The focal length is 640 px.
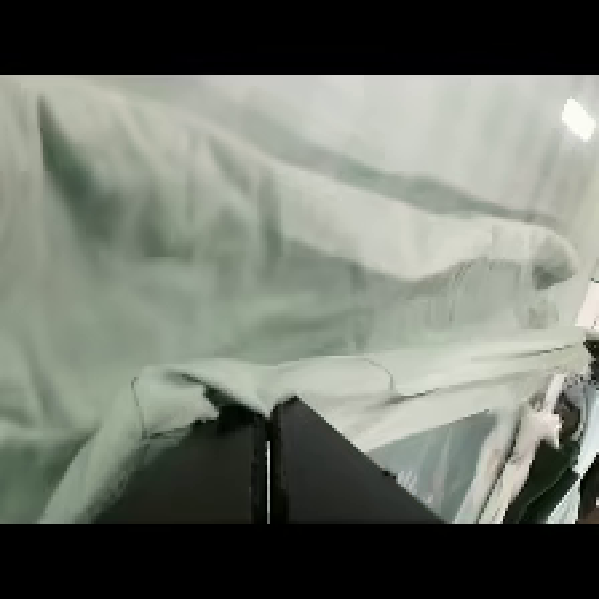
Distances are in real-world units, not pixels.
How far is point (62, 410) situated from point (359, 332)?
7.93 inches

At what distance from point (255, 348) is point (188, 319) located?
0.165 feet

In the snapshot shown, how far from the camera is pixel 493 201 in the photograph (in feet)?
1.577

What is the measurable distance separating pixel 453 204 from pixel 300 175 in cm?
17.3

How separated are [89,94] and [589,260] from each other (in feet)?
2.304

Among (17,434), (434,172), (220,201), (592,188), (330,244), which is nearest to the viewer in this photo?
(17,434)

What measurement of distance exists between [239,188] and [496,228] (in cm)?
29.5

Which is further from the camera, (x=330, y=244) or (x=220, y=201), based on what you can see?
(x=330, y=244)

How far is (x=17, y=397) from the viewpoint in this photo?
20.8 centimetres

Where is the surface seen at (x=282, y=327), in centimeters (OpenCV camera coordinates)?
(0.1, 0.9, 31.7)

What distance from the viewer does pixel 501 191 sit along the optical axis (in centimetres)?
48.7

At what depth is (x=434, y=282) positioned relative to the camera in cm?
43.5

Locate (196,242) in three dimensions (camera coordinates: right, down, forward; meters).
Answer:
(-0.033, -0.027, 0.254)

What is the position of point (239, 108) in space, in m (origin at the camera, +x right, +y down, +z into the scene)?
(-0.016, -0.078, 0.250)

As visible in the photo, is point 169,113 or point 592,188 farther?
point 592,188

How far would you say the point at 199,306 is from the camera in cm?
26.7

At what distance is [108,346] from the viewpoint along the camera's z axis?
0.770ft

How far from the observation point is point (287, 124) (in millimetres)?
274

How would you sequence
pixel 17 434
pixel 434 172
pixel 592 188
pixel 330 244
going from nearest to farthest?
1. pixel 17 434
2. pixel 330 244
3. pixel 434 172
4. pixel 592 188

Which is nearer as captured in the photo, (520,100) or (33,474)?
(33,474)

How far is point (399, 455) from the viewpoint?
488mm

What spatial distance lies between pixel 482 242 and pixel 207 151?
0.295 meters

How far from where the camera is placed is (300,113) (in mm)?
279
